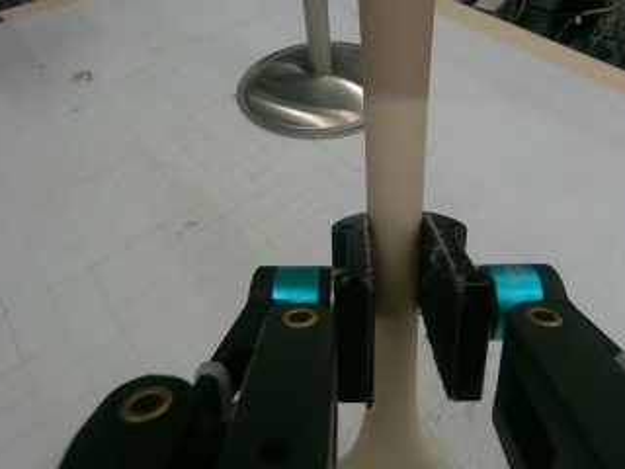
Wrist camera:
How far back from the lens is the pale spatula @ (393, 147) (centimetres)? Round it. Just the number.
9
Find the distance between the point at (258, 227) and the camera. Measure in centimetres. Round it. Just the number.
28
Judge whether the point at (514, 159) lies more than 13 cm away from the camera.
Yes
